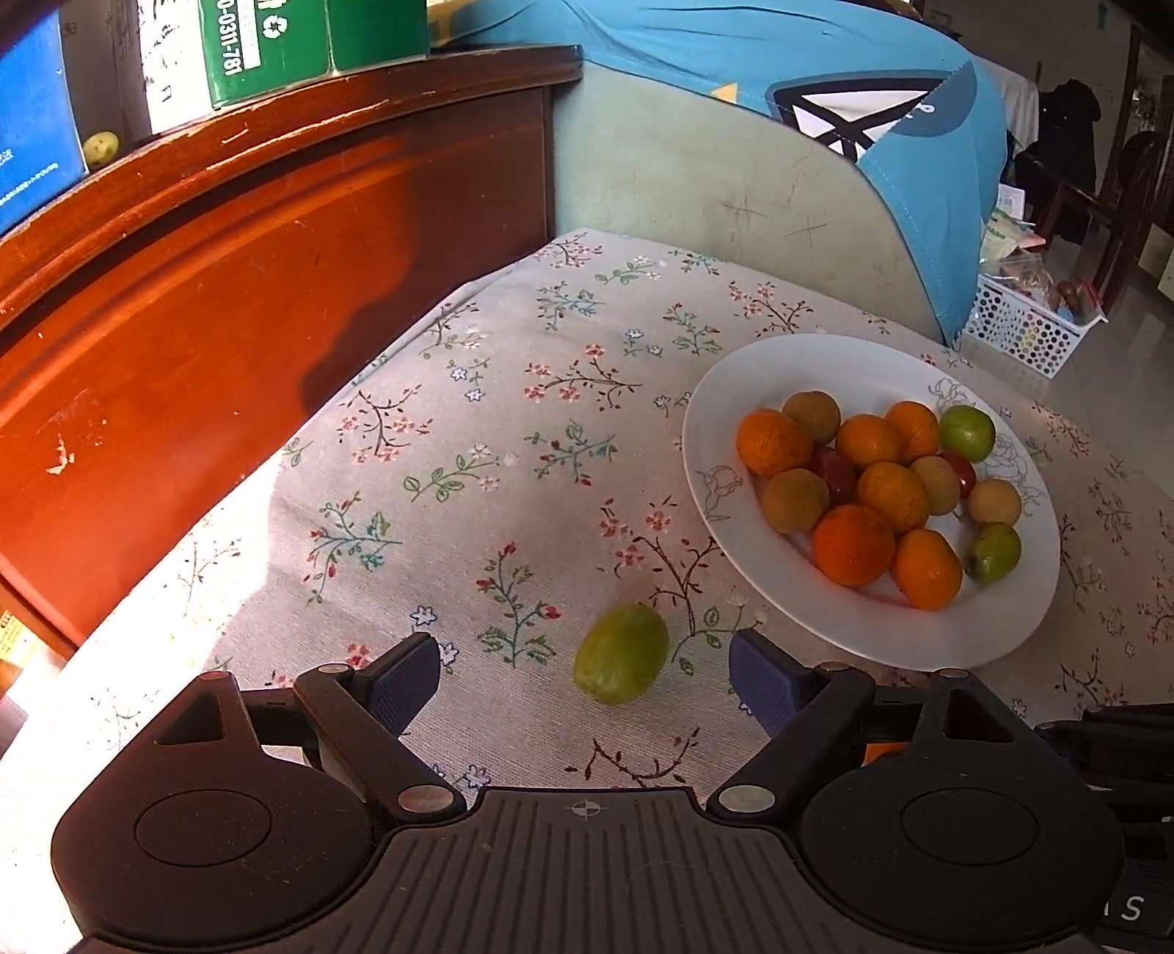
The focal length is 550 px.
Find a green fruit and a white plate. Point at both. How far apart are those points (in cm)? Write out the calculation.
Green fruit: at (621, 654), depth: about 16.7 cm
White plate: at (980, 627), depth: about 17.8 cm
Offset across the image: about 14.9 cm
Depth offset = 17.8 - 16.7 = 1.1 cm
Straight-line distance = sqrt(offset across the image^2 + depth offset^2) = sqrt(14.9^2 + 1.1^2) = 14.9 cm
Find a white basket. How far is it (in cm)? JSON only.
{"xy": [1017, 326], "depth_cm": 87.2}
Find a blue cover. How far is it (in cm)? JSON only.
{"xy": [935, 170], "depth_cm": 23.4}
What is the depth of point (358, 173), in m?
0.228
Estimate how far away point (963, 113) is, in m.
0.200
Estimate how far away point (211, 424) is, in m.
0.220
